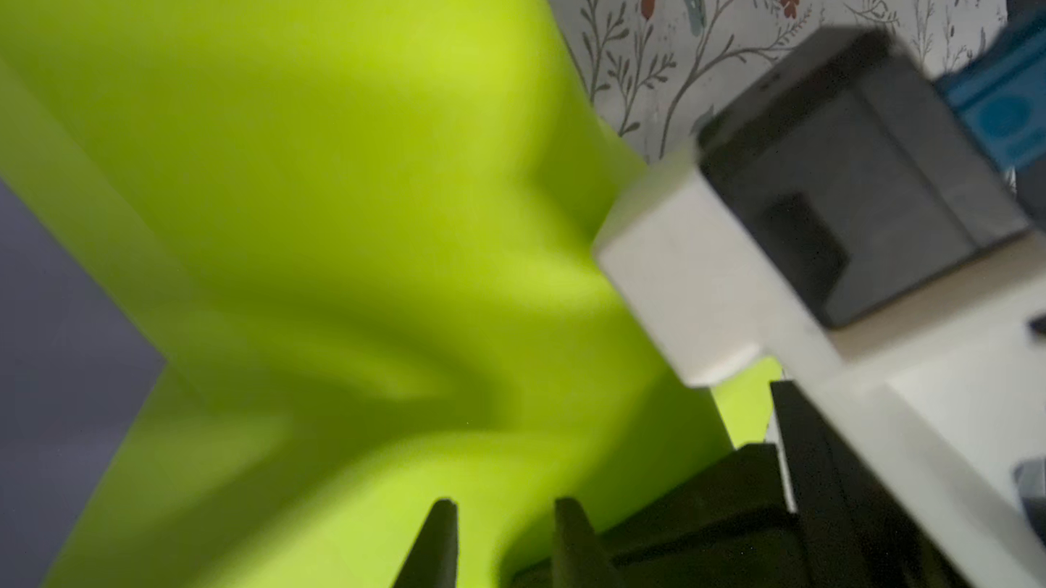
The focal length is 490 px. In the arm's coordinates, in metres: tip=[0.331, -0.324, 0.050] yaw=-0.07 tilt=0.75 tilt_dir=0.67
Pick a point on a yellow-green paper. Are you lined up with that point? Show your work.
Yellow-green paper: pixel (234, 38)
Going straight down, the gripper lands at: (440, 473)
Error right in the picture ≈ -0.045 m
Error up in the picture ≈ 0.083 m
Picture right, in the arm's axes = (cos(yaw), sin(yaw)) = (cos(-0.07), sin(-0.07)) = (0.998, -0.070)
Picture up, in the arm's axes = (-sin(yaw), cos(yaw)) = (0.070, 0.998)
Move = error right × picture right + error up × picture up = -0.045 × (0.998, -0.070) + 0.083 × (0.070, 0.998) = (-0.039, 0.086) m
New position = tip + move = (0.331, -0.324) + (-0.039, 0.086) = (0.292, -0.238) m
Distance to move = √((-0.039)² + 0.086²) = 0.094 m
Lined up (within 0.02 m)? 0.094 ≥ 0.02, so no
